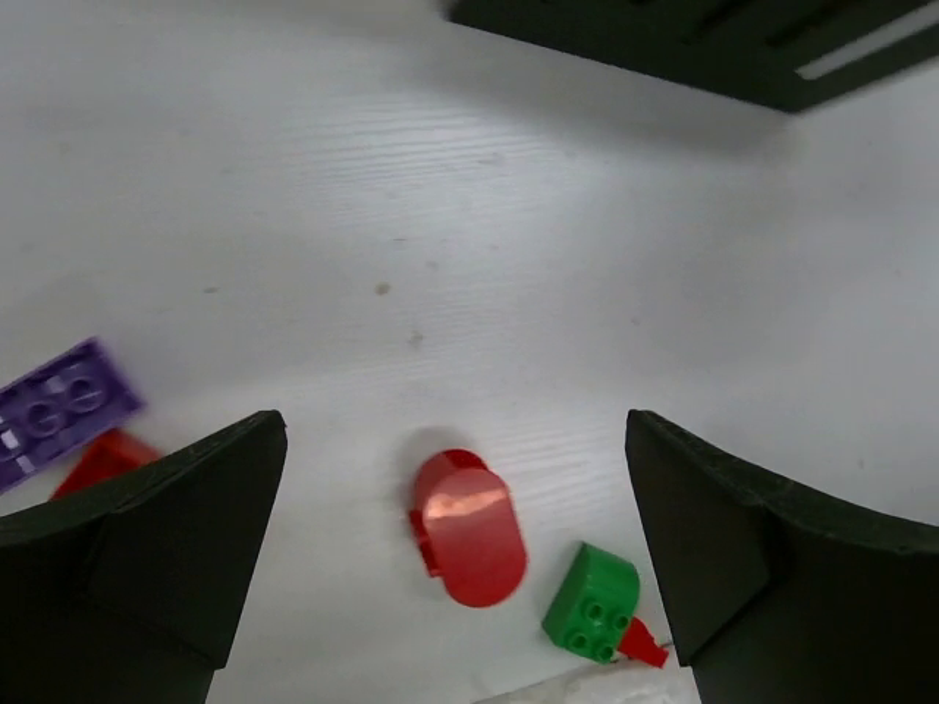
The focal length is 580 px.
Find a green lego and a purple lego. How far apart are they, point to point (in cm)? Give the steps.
Green lego: at (592, 609), depth ≈ 27.1 cm
Purple lego: at (77, 396), depth ≈ 20.9 cm
Gap in the image plane ≈ 22.8 cm
Depth gap = 27.1 - 20.9 = 6.2 cm
Straight-line distance = sqrt(gap in the image plane^2 + depth gap^2) = sqrt(22.8^2 + 6.2^2) = 23.6 cm
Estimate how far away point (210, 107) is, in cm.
22.9
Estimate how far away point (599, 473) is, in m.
0.29
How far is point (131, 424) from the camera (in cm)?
23.2
